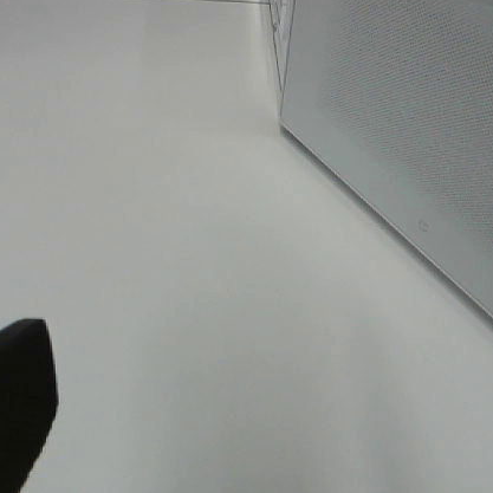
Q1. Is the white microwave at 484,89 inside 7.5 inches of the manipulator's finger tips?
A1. No.

